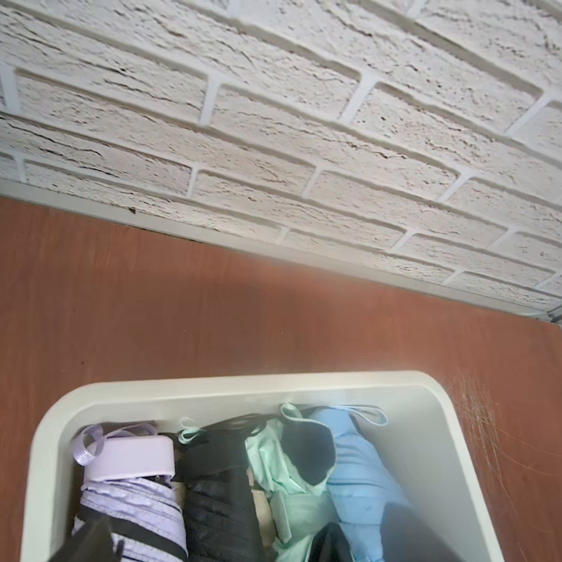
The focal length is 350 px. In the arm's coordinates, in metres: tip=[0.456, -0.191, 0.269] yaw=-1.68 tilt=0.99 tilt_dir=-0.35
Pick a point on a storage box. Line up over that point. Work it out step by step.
Storage box: at (419, 444)
Going straight down, the gripper lands at: (175, 518)
Error right in the picture ≈ 0.201 m
Error up in the picture ≈ 0.050 m
Picture right, in the arm's axes = (cos(yaw), sin(yaw)) = (cos(-1.68), sin(-1.68)) = (-0.109, -0.994)
Picture up, in the arm's axes = (-sin(yaw), cos(yaw)) = (0.994, -0.109)
Move = error right × picture right + error up × picture up = 0.201 × (-0.109, -0.994) + 0.050 × (0.994, -0.109) = (0.028, -0.205) m
Goal = tip + move = (0.456, -0.191) + (0.028, -0.205) = (0.484, -0.396) m
Distance to move = √(0.028² + (-0.205)²) = 0.207 m
Lined up already (within 0.02 m)? 0.207 ≥ 0.02, so no
